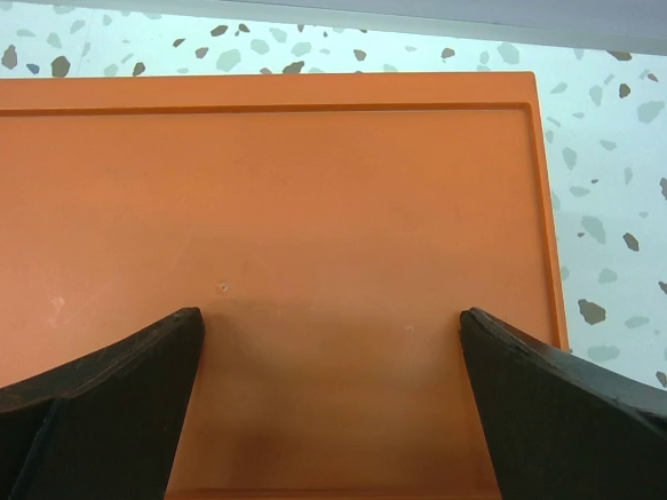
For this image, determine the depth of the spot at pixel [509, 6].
35.5 centimeters
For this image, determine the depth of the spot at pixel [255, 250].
15.7 centimeters
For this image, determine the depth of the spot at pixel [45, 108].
17.0 centimeters
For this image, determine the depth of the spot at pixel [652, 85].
33.7 centimeters
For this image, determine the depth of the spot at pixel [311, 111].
17.2 centimeters
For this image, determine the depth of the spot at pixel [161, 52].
34.5 centimeters
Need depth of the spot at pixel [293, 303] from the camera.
15.3 centimeters
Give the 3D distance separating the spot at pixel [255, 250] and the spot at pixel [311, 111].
5.8 centimeters
